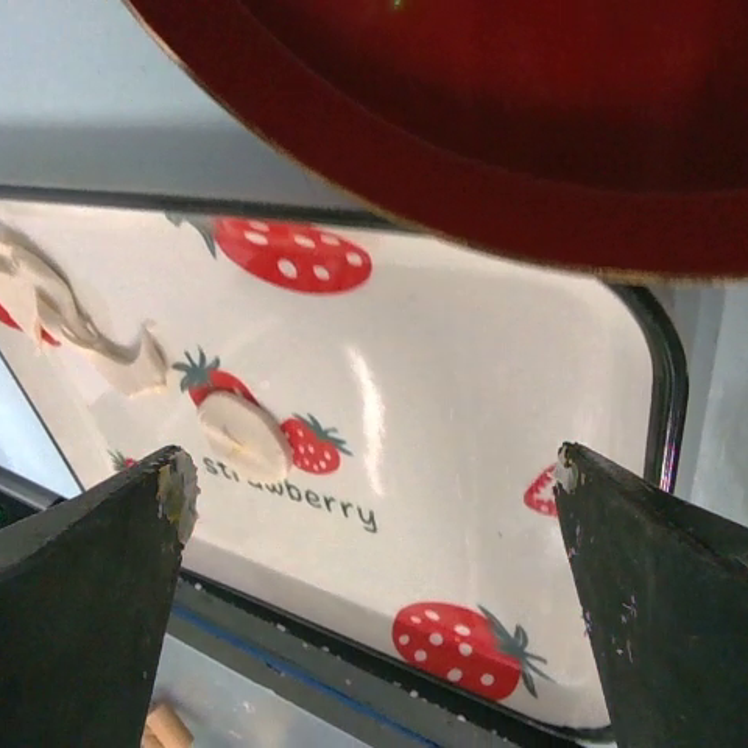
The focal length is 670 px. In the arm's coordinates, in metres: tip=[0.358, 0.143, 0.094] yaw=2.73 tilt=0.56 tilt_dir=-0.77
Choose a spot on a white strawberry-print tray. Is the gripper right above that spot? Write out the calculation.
White strawberry-print tray: at (430, 357)
Going straight down, the gripper lands at: (503, 294)
Offset right in the picture ≈ -0.022 m
Offset up in the picture ≈ -0.034 m
Picture right, in the arm's axes = (cos(yaw), sin(yaw)) = (cos(2.73), sin(2.73)) = (-0.916, 0.400)
Picture up, in the arm's axes = (-sin(yaw), cos(yaw)) = (-0.400, -0.916)
Move = offset right * picture right + offset up * picture up = -0.022 * (-0.916, 0.400) + (-0.034) * (-0.400, -0.916) = (0.034, 0.022) m
New position = tip + move = (0.358, 0.143) + (0.034, 0.022) = (0.392, 0.165) m
Length of the move = sqrt(0.034^2 + 0.022^2) = 0.040 m
Lined up (within 0.02 m)? 0.040 >= 0.02, so no
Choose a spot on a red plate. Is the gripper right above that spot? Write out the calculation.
Red plate: at (725, 139)
Going straight down, the gripper lands at: (503, 294)
Offset right in the picture ≈ 0.045 m
Offset up in the picture ≈ 0.056 m
Picture right, in the arm's axes = (cos(yaw), sin(yaw)) = (cos(2.73), sin(2.73)) = (-0.916, 0.400)
Picture up, in the arm's axes = (-sin(yaw), cos(yaw)) = (-0.400, -0.916)
Move = offset right * picture right + offset up * picture up = 0.045 * (-0.916, 0.400) + 0.056 * (-0.400, -0.916) = (-0.064, -0.033) m
New position = tip + move = (0.358, 0.143) + (-0.064, -0.033) = (0.294, 0.110) m
Length of the move = sqrt((-0.064)^2 + (-0.033)^2) = 0.072 m
Lined up (within 0.02 m)? 0.072 >= 0.02, so no
